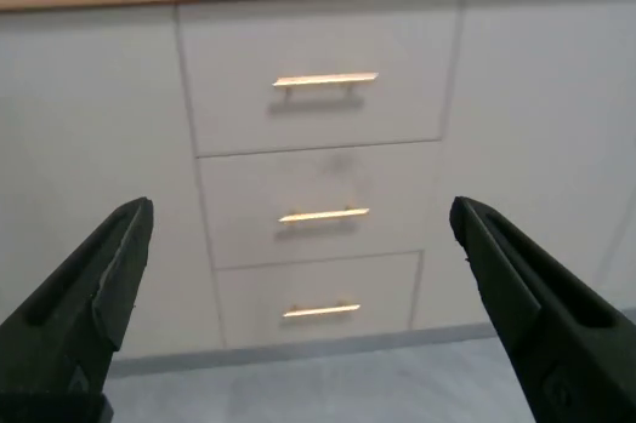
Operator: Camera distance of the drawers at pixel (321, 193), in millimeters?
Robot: 704 mm.
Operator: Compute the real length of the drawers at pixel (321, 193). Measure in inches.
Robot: 16.1 in.
